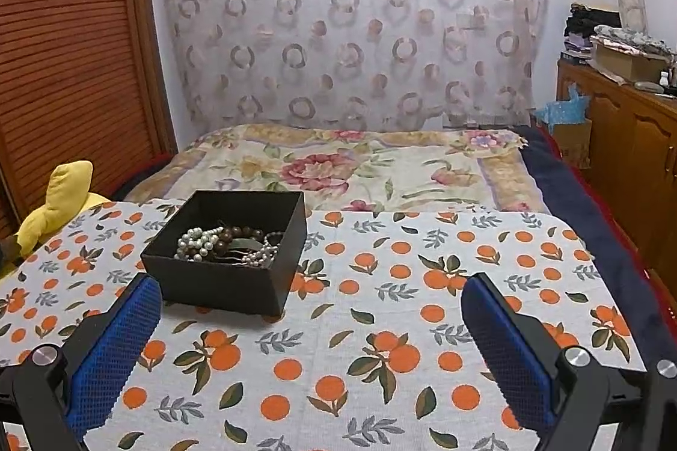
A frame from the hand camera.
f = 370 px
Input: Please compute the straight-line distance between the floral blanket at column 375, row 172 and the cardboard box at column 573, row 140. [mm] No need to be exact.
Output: 1156 mm.
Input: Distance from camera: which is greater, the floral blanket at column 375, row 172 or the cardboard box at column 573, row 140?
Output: The cardboard box.
